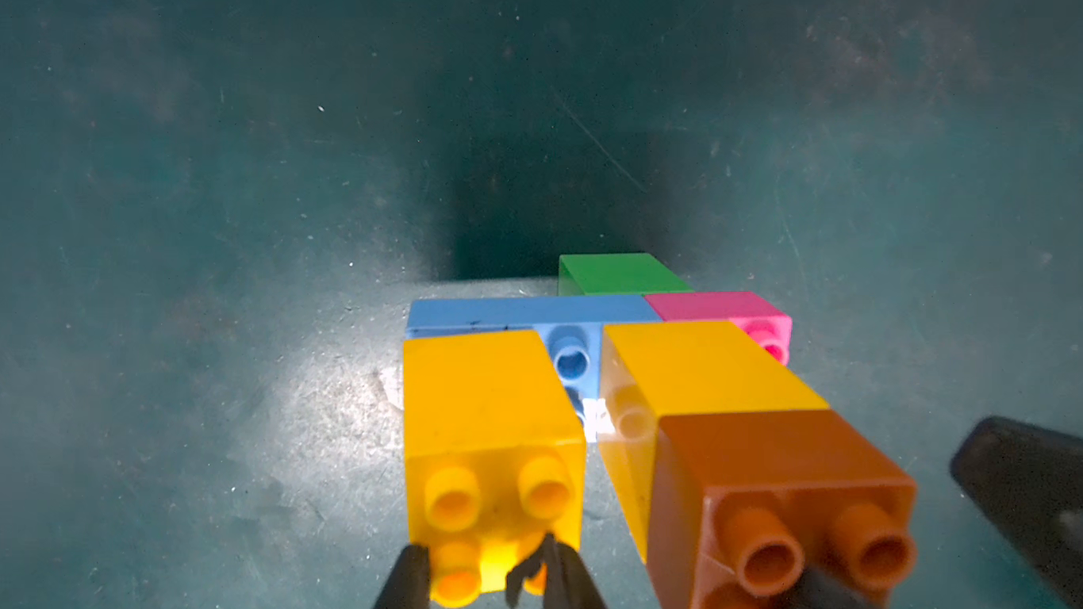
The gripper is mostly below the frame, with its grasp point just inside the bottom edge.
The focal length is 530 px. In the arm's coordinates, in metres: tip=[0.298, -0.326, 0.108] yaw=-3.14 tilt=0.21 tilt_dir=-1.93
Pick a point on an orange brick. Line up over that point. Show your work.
Orange brick: at (781, 465)
Going straight down, the gripper lands at: (488, 581)
Gap right in the image ≈ 0.045 m
Gap up in the image ≈ 0.025 m
Image right, in the arm's axes = (cos(yaw), sin(yaw)) = (cos(-3.14), sin(-3.14)) = (-1.000, -0.002)
Image up, in the arm's axes = (-sin(yaw), cos(yaw)) = (0.002, -1.000)
Move = gap right * image right + gap up * image up = 0.045 * (-1.000, -0.002) + 0.025 * (0.002, -1.000) = (-0.045, -0.025) m
Target = tip + move = (0.298, -0.326) + (-0.045, -0.025) = (0.253, -0.351) m
Length of the move = sqrt((-0.045)^2 + (-0.025)^2) = 0.051 m
Already lined up (within 0.02 m)? 0.051 >= 0.02, so no
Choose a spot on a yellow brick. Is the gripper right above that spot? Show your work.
Yellow brick: at (483, 407)
Going straight down, the gripper lands at: (488, 581)
Gap right in the image ≈ 0.000 m
Gap up in the image ≈ 0.026 m
Image right, in the arm's axes = (cos(yaw), sin(yaw)) = (cos(-3.14), sin(-3.14)) = (-1.000, -0.002)
Image up, in the arm's axes = (-sin(yaw), cos(yaw)) = (0.002, -1.000)
Move = gap right * image right + gap up * image up = 0.000 * (-1.000, -0.002) + 0.026 * (0.002, -1.000) = (0.000, -0.026) m
Target = tip + move = (0.298, -0.326) + (0.000, -0.026) = (0.298, -0.352) m
Length of the move = sqrt(0.000^2 + (-0.026)^2) = 0.026 m
Lined up (within 0.02 m)? 0.026 >= 0.02, so no
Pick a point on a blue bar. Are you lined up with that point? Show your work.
Blue bar: at (516, 312)
Going straight down, the gripper lands at: (488, 581)
Gap right in the image ≈ 0.010 m
Gap up in the image ≈ 0.031 m
Image right, in the arm's axes = (cos(yaw), sin(yaw)) = (cos(-3.14), sin(-3.14)) = (-1.000, -0.002)
Image up, in the arm's axes = (-sin(yaw), cos(yaw)) = (0.002, -1.000)
Move = gap right * image right + gap up * image up = 0.010 * (-1.000, -0.002) + 0.031 * (0.002, -1.000) = (-0.010, -0.031) m
Target = tip + move = (0.298, -0.326) + (-0.010, -0.031) = (0.288, -0.357) m
Length of the move = sqrt((-0.010)^2 + (-0.031)^2) = 0.033 m
Lined up (within 0.02 m)? 0.033 >= 0.02, so no
